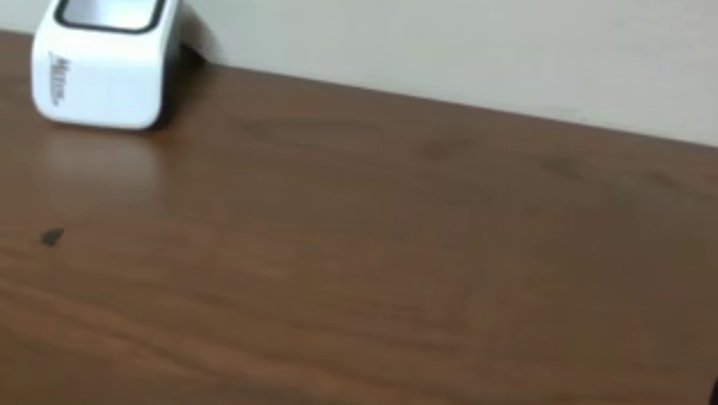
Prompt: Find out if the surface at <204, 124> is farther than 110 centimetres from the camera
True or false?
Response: false

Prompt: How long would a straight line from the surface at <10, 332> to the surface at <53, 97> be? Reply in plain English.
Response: The estimated distance from the surface at <53, 97> to the surface at <10, 332> is 19.6 centimetres.

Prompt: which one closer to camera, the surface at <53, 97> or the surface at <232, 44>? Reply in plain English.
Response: Of the surface at <53, 97> and the surface at <232, 44>, nearest the camera position is the surface at <53, 97>.

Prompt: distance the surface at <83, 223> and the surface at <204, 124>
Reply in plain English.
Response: The surface at <204, 124> lies at a distance from the surface at <83, 223> of about 13.8 centimetres.

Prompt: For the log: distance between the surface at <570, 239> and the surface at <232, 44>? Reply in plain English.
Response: The direct distance between the surface at <570, 239> and the surface at <232, 44> works out to 30.6 centimetres.

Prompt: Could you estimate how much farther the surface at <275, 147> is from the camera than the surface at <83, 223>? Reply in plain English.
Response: Along the optical axis, the surface at <275, 147> is offset behind the surface at <83, 223> by 10.0 centimetres.

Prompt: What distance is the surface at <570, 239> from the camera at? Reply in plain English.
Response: The distance from the camera to the surface at <570, 239> comes out to 44.9 centimetres.

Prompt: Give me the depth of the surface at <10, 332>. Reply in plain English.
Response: Along the camera's viewing axis, the surface at <10, 332> is 32.5 centimetres out.

